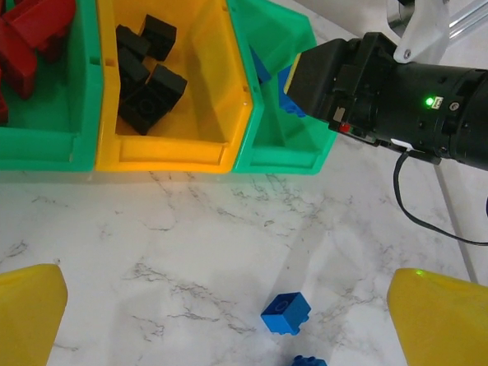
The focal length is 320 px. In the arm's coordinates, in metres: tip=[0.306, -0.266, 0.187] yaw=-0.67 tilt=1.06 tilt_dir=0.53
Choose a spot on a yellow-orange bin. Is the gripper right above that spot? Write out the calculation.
Yellow-orange bin: pixel (179, 142)
Where the gripper would land: (94, 309)
Error right in the picture ≈ 0.033 m
Error up in the picture ≈ 0.126 m
Picture right, in the arm's axes = (cos(yaw), sin(yaw)) = (cos(-0.67), sin(-0.67)) = (0.784, -0.621)
Picture up, in the arm's axes = (-sin(yaw), cos(yaw)) = (0.621, 0.784)
Move = error right × picture right + error up × picture up = 0.033 × (0.784, -0.621) + 0.126 × (0.621, 0.784) = (0.104, 0.078) m
Target = tip + move = (0.306, -0.266) + (0.104, 0.078) = (0.410, -0.188) m
Distance to move = √(0.104² + 0.078²) = 0.130 m
Lined up (within 0.02 m)? 0.130 ≥ 0.02, so no
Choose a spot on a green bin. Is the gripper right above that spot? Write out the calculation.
Green bin: pixel (280, 30)
Where the gripper would land: (94, 309)
Error right in the picture ≈ 0.140 m
Error up in the picture ≈ 0.310 m
Picture right, in the arm's axes = (cos(yaw), sin(yaw)) = (cos(-0.67), sin(-0.67)) = (0.784, -0.621)
Picture up, in the arm's axes = (-sin(yaw), cos(yaw)) = (0.621, 0.784)
Move = error right × picture right + error up × picture up = 0.140 × (0.784, -0.621) + 0.310 × (0.621, 0.784) = (0.302, 0.156) m
Target = tip + move = (0.306, -0.266) + (0.302, 0.156) = (0.608, -0.110) m
Distance to move = √(0.302² + 0.156²) = 0.340 m
Lined up (within 0.02 m)? 0.340 ≥ 0.02, so no
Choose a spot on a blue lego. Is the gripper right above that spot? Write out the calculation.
Blue lego: pixel (289, 309)
Where the gripper would land: (94, 309)
Error right in the picture ≈ 0.154 m
Error up in the picture ≈ 0.006 m
Picture right, in the arm's axes = (cos(yaw), sin(yaw)) = (cos(-0.67), sin(-0.67)) = (0.784, -0.621)
Picture up, in the arm's axes = (-sin(yaw), cos(yaw)) = (0.621, 0.784)
Move = error right × picture right + error up × picture up = 0.154 × (0.784, -0.621) + 0.006 × (0.621, 0.784) = (0.124, -0.091) m
Target = tip + move = (0.306, -0.266) + (0.124, -0.091) = (0.430, -0.357) m
Distance to move = √(0.124² + (-0.091)²) = 0.154 m
Lined up (within 0.02 m)? 0.154 ≥ 0.02, so no
